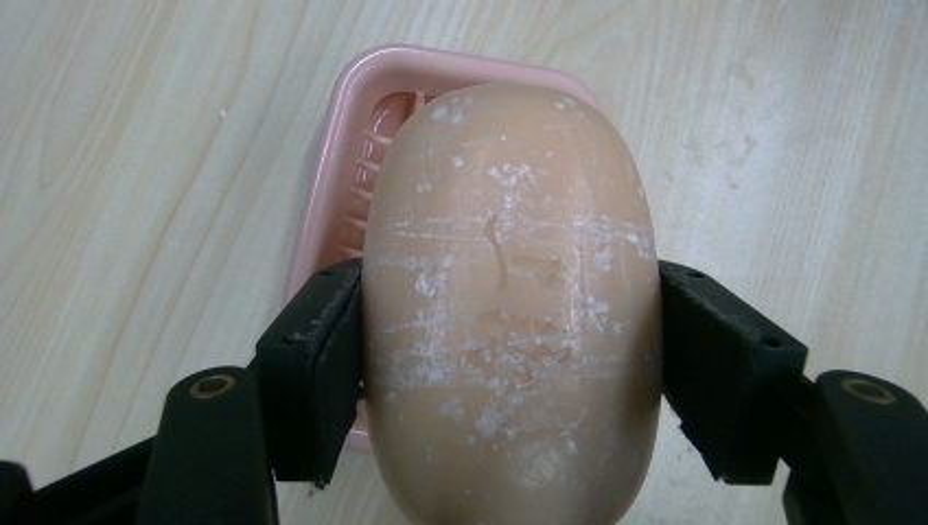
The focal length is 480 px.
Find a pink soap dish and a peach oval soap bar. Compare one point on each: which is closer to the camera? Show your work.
Pink soap dish: pixel (397, 75), depth: about 15.2 cm
Peach oval soap bar: pixel (511, 289), depth: about 7.4 cm
Comparison: 7.4 < 15.2
Closer: peach oval soap bar
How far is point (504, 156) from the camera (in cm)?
7.9
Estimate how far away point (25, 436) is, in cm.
16.8
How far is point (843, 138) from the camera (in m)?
0.176
